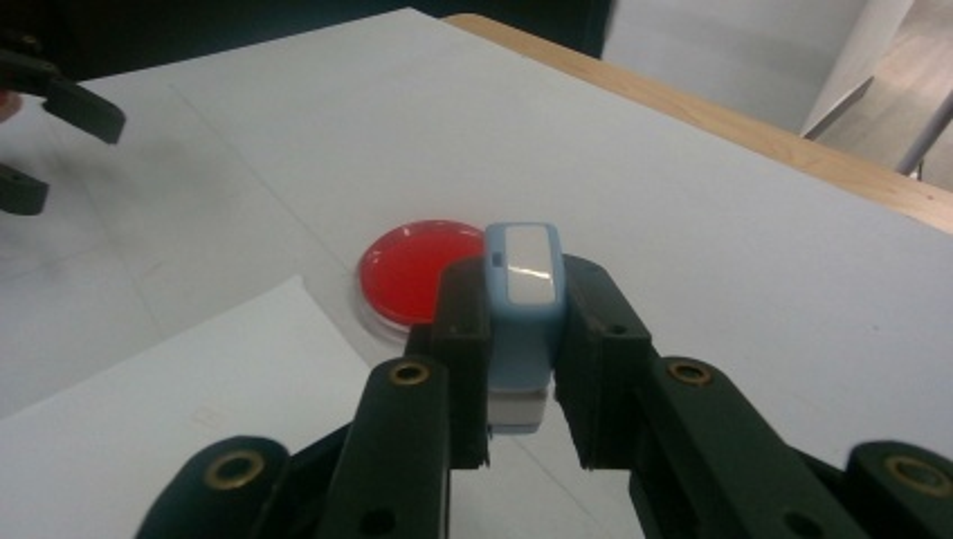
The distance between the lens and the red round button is 24.9 cm.
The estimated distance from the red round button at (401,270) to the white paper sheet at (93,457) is 14.6 cm.
